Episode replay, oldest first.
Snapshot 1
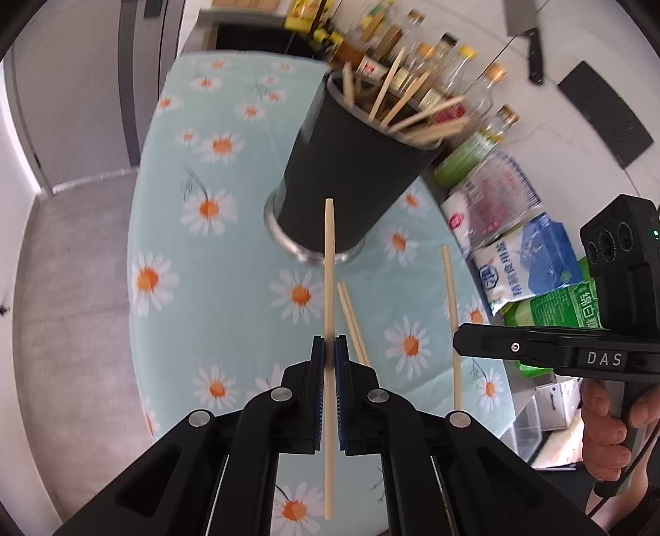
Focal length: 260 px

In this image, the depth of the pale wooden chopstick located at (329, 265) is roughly 13cm.
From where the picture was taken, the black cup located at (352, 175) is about 18cm away.
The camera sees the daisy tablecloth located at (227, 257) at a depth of 24cm.
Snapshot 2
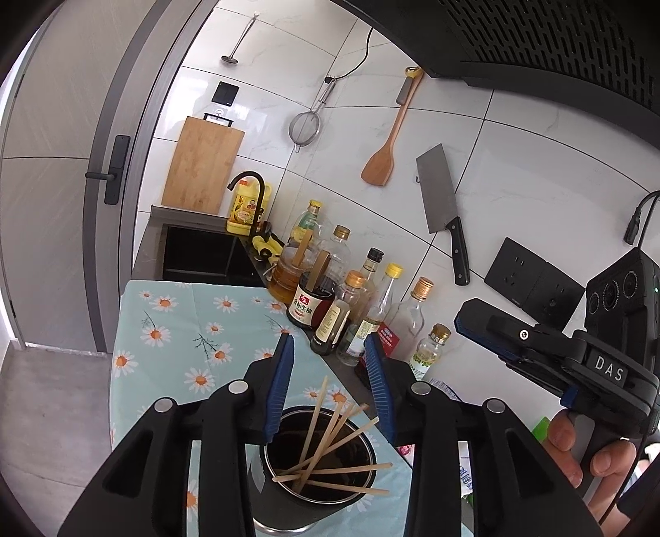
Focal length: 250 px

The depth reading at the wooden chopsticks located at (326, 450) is 21cm.
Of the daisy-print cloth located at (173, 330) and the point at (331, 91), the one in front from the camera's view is the daisy-print cloth located at (173, 330).
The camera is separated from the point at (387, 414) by 7cm.
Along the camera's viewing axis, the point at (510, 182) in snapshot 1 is 30cm out.
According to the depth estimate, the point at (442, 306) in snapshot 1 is 32cm from the camera.
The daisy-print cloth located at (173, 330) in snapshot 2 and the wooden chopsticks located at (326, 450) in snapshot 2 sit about 37cm from each other.
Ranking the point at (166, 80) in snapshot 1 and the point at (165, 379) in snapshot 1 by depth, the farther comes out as the point at (166, 80) in snapshot 1.
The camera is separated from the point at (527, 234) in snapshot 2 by 33cm.
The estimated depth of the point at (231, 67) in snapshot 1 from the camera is 40cm.
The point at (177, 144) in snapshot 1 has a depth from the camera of 27cm.
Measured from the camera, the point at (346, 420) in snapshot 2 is 22cm away.
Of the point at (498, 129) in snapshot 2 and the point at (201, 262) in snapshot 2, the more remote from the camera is the point at (201, 262) in snapshot 2.
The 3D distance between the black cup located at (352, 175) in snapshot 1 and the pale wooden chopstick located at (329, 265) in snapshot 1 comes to 8cm.
